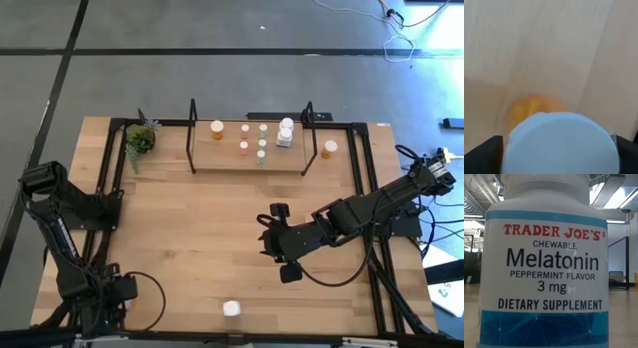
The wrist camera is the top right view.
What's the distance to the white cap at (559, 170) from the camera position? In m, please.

0.080m

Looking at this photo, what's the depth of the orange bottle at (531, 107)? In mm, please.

143mm

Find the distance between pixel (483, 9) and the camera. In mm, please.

133mm

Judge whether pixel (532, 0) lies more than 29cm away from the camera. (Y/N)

N

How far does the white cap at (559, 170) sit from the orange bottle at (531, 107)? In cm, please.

6.7cm

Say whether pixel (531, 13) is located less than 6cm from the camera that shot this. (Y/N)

N

